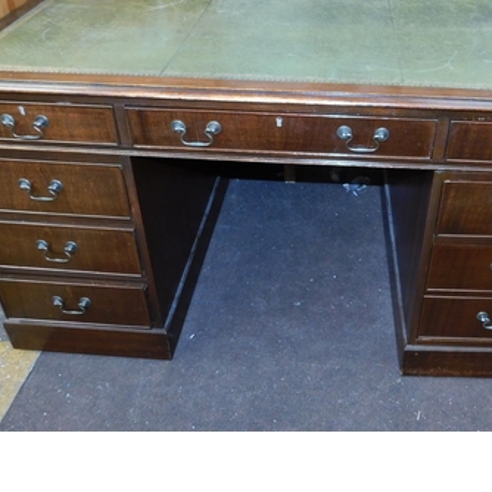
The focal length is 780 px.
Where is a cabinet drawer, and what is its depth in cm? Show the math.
Pixel: (282, 133)
Endpoints: (131, 127), (432, 139)
Size in the image = √((432 - 131)² + (139 - 127)²) = 301 px
True size ≈ 61.2 cm
Distance = focal length × true size / size in the image = 780 × 61.2 / 301 = 158.6 cm
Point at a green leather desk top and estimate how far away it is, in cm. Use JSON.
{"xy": [301, 31], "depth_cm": 175.3}
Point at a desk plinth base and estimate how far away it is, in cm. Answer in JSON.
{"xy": [488, 363], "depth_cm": 189.8}
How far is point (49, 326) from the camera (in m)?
1.93
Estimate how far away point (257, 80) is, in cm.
155.5
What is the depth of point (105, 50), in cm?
166.2
